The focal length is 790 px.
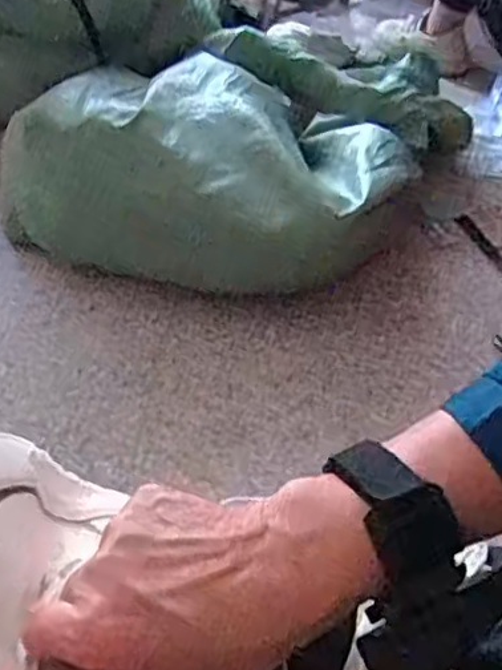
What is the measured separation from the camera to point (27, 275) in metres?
1.307

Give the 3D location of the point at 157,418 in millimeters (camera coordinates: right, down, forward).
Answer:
(-130, 114, 1111)

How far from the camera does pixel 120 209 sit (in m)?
1.196

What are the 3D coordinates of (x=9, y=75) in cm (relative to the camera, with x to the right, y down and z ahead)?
(-43.5, -46.7, 137.6)

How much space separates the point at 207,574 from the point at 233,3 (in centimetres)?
154.4

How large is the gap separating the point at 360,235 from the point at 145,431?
1.360 ft

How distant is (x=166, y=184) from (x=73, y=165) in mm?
151

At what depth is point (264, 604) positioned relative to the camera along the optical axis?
12.67 inches

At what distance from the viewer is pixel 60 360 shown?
118.9 cm

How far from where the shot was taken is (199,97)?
3.770ft

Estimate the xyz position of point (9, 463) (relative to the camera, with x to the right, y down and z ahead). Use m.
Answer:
(-0.116, 0.061, 0.386)

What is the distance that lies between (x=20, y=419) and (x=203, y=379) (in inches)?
10.48

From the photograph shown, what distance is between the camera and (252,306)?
1204mm

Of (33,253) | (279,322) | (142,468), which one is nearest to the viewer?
(142,468)

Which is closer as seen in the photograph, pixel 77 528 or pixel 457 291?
pixel 77 528

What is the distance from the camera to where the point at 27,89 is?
138.5 centimetres

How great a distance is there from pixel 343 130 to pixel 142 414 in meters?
0.538

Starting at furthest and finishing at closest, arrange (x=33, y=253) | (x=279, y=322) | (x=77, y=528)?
(x=33, y=253), (x=279, y=322), (x=77, y=528)

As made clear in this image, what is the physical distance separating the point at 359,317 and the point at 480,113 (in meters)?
0.550

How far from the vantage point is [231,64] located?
122.4 cm

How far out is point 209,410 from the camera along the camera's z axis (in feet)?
3.642

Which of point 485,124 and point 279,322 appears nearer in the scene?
point 279,322
